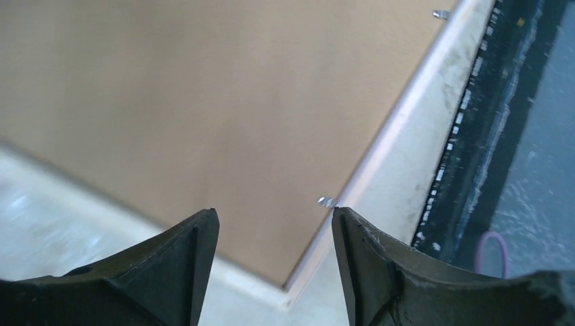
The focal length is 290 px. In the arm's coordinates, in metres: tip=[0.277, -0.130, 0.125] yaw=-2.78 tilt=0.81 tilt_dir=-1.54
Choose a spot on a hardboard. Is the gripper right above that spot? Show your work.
Hardboard: pixel (198, 104)
Going straight down, the gripper lands at: (240, 184)
Error right in the picture ≈ -0.035 m
Error up in the picture ≈ 0.067 m
Picture right, in the arm's axes = (cos(yaw), sin(yaw)) = (cos(-2.78), sin(-2.78)) = (-0.935, -0.354)
Picture up, in the arm's axes = (-sin(yaw), cos(yaw)) = (0.354, -0.935)
Move = error right * picture right + error up * picture up = -0.035 * (-0.935, -0.354) + 0.067 * (0.354, -0.935) = (0.056, -0.050) m
New position = tip + move = (0.277, -0.130) + (0.056, -0.050) = (0.333, -0.180) m
Distance to move = sqrt(0.056^2 + (-0.050)^2) = 0.075 m
Lined up (within 0.02 m)? 0.075 >= 0.02, so no
